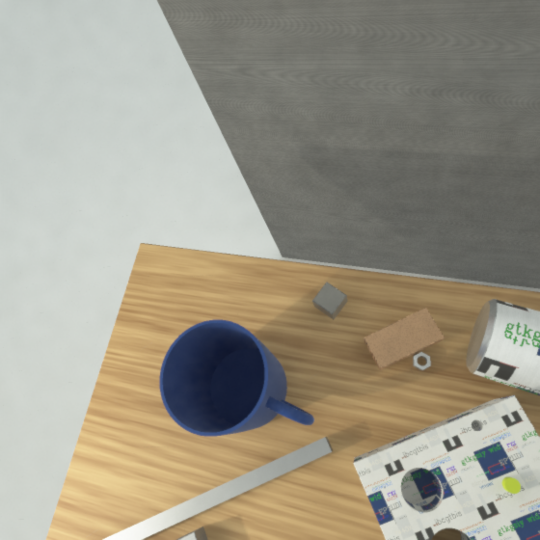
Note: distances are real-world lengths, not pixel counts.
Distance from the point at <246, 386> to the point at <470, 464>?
22.9 cm

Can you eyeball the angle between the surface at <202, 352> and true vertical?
2 degrees

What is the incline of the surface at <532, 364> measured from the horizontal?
33 degrees

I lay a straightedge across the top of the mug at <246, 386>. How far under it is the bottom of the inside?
11.6 cm

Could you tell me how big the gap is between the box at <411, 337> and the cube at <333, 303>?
3.9 cm

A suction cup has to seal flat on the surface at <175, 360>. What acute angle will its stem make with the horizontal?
1 degree

